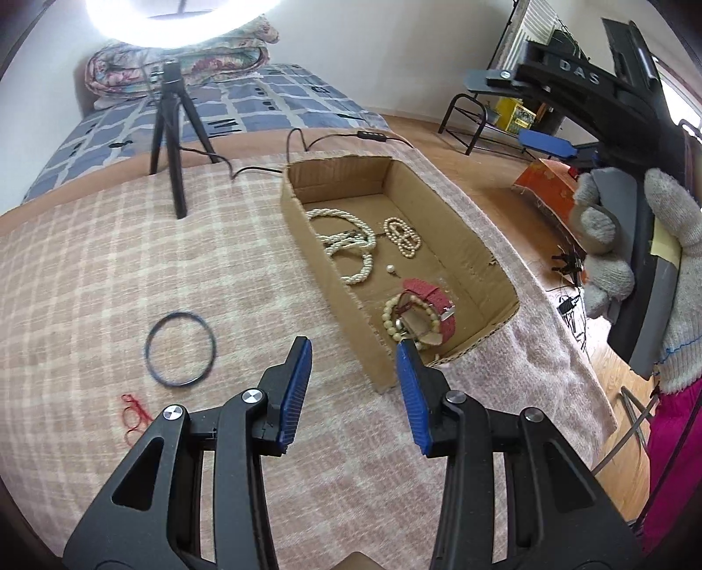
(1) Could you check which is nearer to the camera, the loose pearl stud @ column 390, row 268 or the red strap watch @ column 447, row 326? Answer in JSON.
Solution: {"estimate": "red strap watch"}
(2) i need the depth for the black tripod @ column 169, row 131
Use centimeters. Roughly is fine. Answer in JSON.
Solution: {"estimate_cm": 23}
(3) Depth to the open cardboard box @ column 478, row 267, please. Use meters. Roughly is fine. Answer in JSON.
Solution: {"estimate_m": 0.29}
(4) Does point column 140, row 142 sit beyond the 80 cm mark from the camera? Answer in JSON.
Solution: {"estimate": false}
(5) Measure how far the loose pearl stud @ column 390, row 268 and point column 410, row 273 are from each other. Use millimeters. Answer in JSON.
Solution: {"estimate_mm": 27}
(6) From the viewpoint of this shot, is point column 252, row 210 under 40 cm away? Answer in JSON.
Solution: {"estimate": true}
